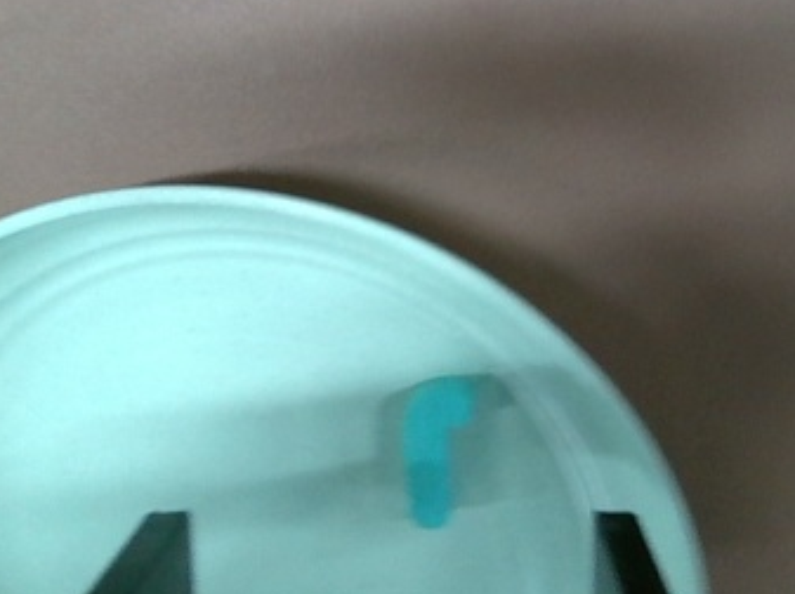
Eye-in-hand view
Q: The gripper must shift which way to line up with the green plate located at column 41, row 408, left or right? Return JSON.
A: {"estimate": "left"}
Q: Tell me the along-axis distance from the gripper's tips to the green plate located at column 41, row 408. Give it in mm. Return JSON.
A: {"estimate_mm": 41}
